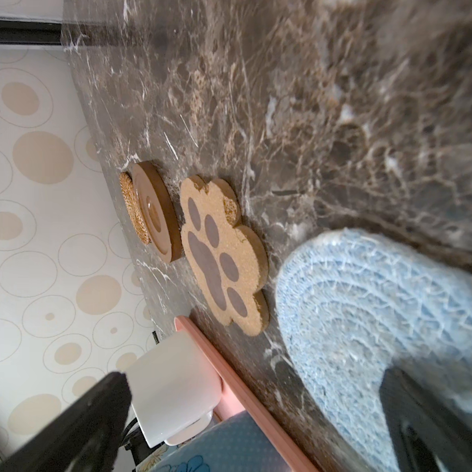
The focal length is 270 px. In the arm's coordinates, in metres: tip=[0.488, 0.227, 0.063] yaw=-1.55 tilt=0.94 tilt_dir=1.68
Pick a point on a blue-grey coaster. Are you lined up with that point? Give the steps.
Blue-grey coaster: at (375, 307)
Where the gripper would land if it went straight down: (327, 327)
Offset right in the image ≈ 0.017 m
Offset up in the image ≈ 0.026 m
Image right, in the arm's axes = (cos(yaw), sin(yaw)) = (cos(-1.55), sin(-1.55)) = (0.021, -1.000)
Image up, in the arm's axes = (-sin(yaw), cos(yaw)) = (1.000, 0.021)
Move = offset right × image right + offset up × image up = 0.017 × (0.021, -1.000) + 0.026 × (1.000, 0.021) = (0.026, -0.016) m
Target = tip + move = (0.488, 0.227) + (0.026, -0.016) = (0.514, 0.211) m
Length of the move = √(0.026² + (-0.016)²) = 0.031 m
Lined up (within 0.02 m)? 0.031 ≥ 0.02, so no
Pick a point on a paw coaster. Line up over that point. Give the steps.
Paw coaster: at (225, 253)
Where the gripper would land if it went straight down: (327, 327)
Offset right in the image ≈ -0.083 m
Offset up in the image ≈ -0.008 m, after correcting for the viewing angle (in raw pixels, the point is above the landing spot)
Image right, in the arm's axes = (cos(yaw), sin(yaw)) = (cos(-1.55), sin(-1.55)) = (0.021, -1.000)
Image up, in the arm's axes = (-sin(yaw), cos(yaw)) = (1.000, 0.021)
Move = offset right × image right + offset up × image up = -0.083 × (0.021, -1.000) + (-0.008) × (1.000, 0.021) = (-0.010, 0.083) m
Target = tip + move = (0.488, 0.227) + (-0.010, 0.083) = (0.478, 0.310) m
Length of the move = √((-0.010)² + 0.083²) = 0.084 m
Lined up before the move (within 0.02 m)? 0.084 ≥ 0.02, so no
